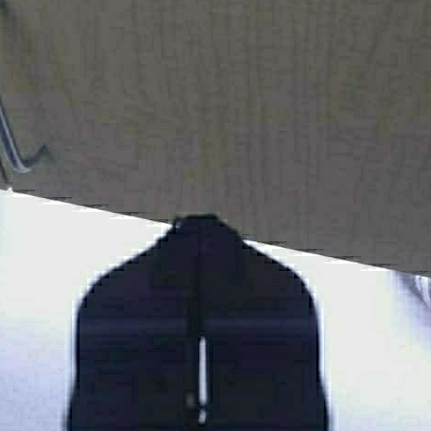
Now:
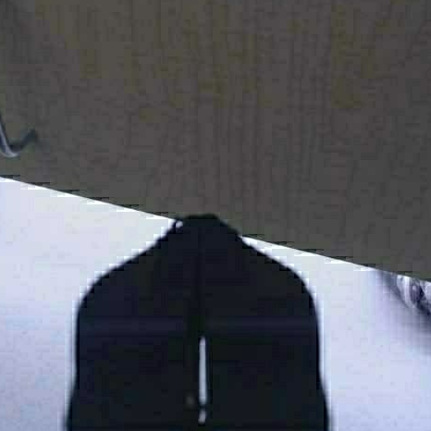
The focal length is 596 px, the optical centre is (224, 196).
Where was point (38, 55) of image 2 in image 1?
[45, 71]
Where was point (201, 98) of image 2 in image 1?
[206, 107]
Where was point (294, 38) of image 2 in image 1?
[295, 45]
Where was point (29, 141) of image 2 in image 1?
[41, 156]
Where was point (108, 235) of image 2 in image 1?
[126, 244]
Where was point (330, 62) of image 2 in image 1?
[332, 67]
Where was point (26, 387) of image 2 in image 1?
[49, 397]
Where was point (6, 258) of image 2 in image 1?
[27, 270]
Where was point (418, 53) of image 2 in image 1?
[419, 54]
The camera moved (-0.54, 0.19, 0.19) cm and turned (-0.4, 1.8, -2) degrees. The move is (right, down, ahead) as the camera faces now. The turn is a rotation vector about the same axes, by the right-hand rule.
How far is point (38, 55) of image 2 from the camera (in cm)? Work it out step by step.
In image 1: (45, 71)
Lens distortion: small
Corrected for the turn = (45, 71) rotated by (0.4, -1.8, 2) degrees = (29, 59)
Disparity in x = 29 - 38 = -9 px, too small to triangulate
Depth ≈ 31.6 cm
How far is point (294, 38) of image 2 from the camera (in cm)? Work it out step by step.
In image 1: (295, 45)
Lens distortion: small
Corrected for the turn = (295, 45) rotated by (0.4, -1.8, 2) degrees = (281, 43)
Disparity in x = 281 - 294 = -13 px
Pixels from centre = 281 - 224 = 57 px
Depth = (focal length × move right - pixels from centre × move ahead) / disparity = (596 × (-0.54) - 57 × 0.19) / (-13) = (-321.84 - 10.83) / (-13) = -332.67 / (-13) = 25.6 cm
